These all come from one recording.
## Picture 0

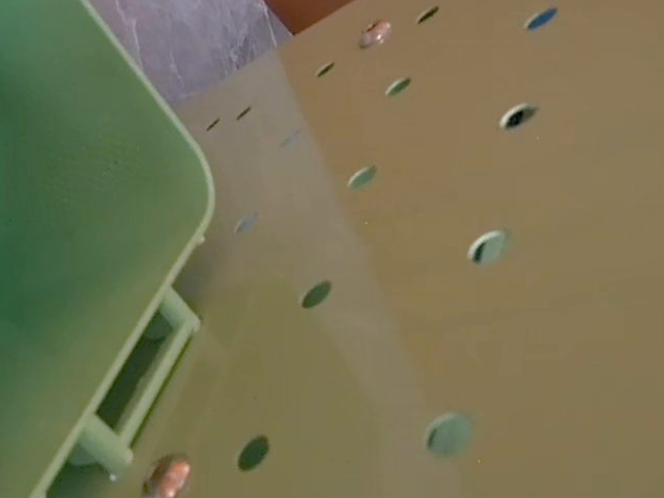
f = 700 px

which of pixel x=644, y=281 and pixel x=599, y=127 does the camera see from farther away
Farther: pixel x=599, y=127
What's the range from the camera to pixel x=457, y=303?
Around 97 mm.
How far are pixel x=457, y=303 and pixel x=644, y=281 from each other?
It's about 23 mm.
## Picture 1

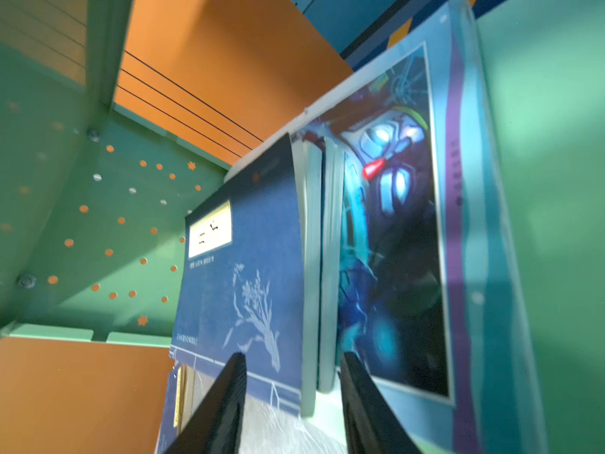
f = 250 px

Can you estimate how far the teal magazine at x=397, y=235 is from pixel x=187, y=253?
Best guess: 213 mm.
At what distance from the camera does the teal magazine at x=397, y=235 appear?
It's 121 mm away.
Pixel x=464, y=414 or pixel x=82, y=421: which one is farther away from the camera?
My answer is pixel x=82, y=421.
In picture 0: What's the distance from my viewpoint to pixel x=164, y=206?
144 mm.
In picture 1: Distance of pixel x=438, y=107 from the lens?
Roughly 122 mm from the viewpoint.
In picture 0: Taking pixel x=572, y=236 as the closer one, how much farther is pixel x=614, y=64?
That's about 25 mm.
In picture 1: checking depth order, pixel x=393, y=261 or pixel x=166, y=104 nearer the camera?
The closer one is pixel x=393, y=261.
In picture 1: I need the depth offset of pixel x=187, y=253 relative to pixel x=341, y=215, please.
Close to 105 mm.
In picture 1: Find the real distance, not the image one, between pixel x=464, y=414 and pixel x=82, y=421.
It comes to 741 mm.
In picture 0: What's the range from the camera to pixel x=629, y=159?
100 mm, roughly.
